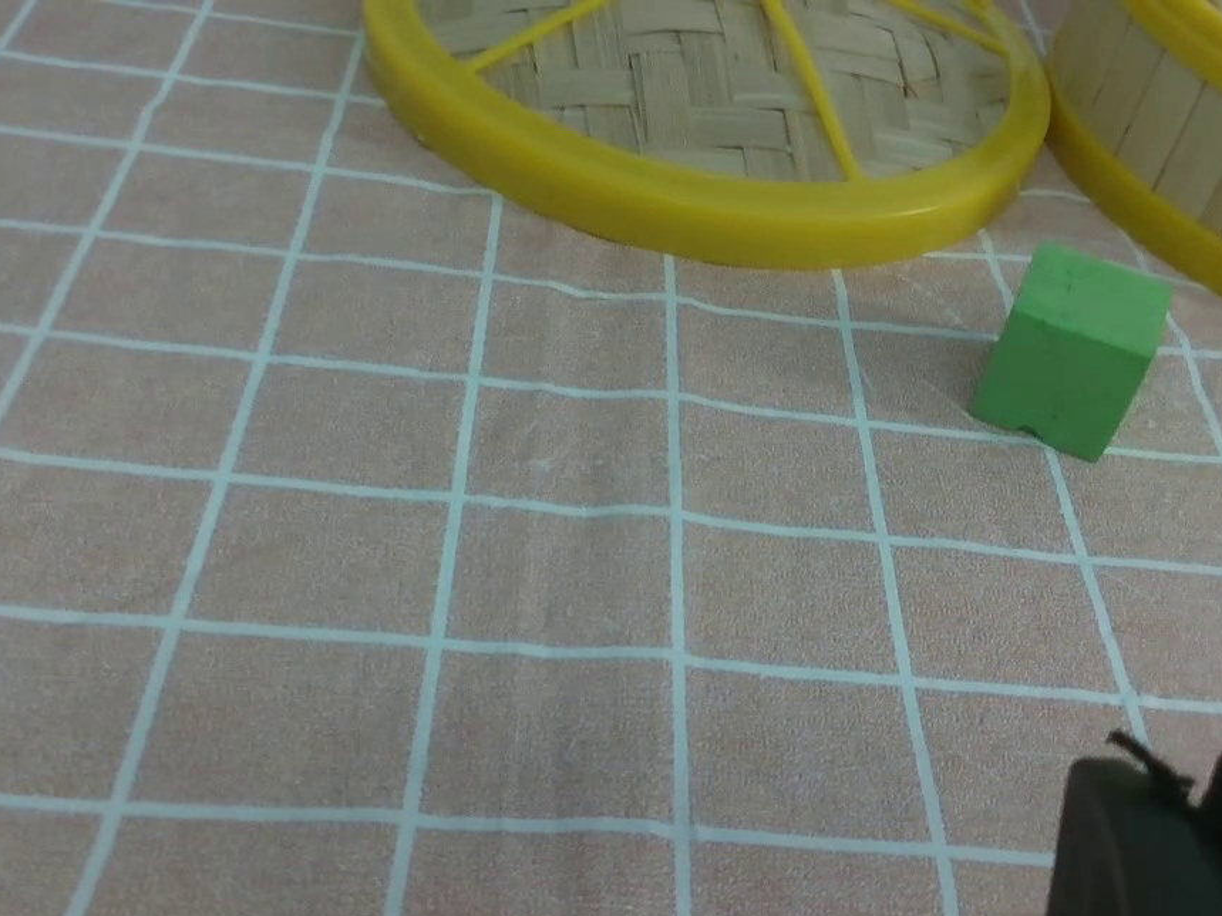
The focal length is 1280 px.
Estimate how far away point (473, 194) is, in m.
0.390
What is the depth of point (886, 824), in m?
0.256
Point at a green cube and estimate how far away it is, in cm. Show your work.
Pixel: (1073, 347)
Edge pixels: (1035, 436), (1113, 264)
Size in pixels = √((1113 − 1035)² + (436 − 264)²) = 189 px
True size ≈ 4.9 cm
Depth = focal length × true size ÷ size in pixels = 1280 × 4.9 ÷ 189 = 33.2 cm
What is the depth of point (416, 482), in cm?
30.1
